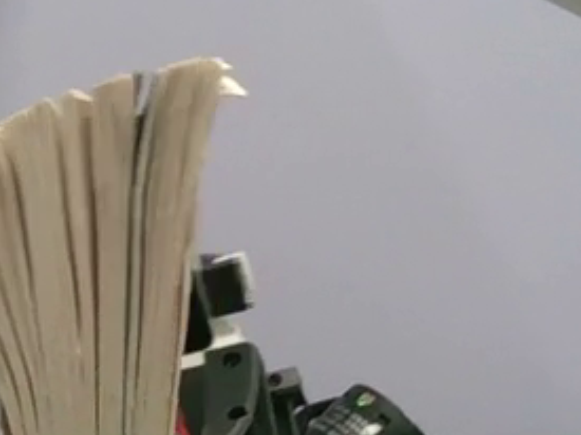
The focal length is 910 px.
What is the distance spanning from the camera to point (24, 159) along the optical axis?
0.334 ft

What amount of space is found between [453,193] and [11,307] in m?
0.750

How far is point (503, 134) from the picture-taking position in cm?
83.5

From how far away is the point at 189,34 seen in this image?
0.863 meters

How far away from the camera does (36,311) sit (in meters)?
0.098

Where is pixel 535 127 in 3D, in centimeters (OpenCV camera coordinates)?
(20.6, -7.5, 83.6)

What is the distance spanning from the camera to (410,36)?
854 mm

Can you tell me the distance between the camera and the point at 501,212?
824 millimetres

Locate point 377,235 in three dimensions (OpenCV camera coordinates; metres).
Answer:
(0.073, 0.017, 0.825)

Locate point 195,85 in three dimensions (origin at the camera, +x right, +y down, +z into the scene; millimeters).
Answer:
(-12, -16, 110)

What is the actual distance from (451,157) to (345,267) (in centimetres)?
13.2

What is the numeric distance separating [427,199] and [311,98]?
138 mm

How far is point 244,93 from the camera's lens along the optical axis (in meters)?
0.850

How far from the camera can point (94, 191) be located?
4.06 inches

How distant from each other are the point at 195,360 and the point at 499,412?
474 millimetres

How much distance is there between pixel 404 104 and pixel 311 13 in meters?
0.120

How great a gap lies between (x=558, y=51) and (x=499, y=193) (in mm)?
133

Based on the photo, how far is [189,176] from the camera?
107mm
